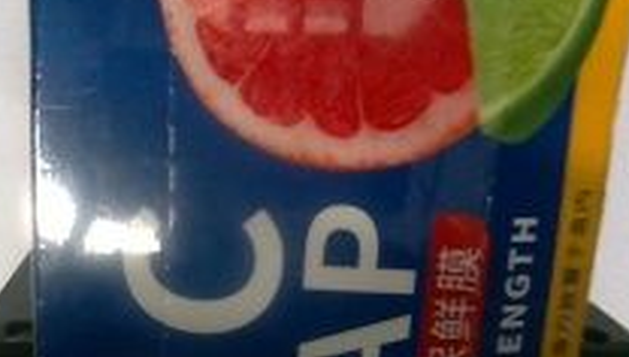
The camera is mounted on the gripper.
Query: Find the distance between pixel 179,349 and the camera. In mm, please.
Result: approx. 57 millimeters
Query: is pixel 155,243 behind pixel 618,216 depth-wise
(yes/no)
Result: no
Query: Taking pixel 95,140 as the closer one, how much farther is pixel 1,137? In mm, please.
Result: approx. 135 millimeters
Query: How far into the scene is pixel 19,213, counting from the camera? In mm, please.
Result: approx. 190 millimeters
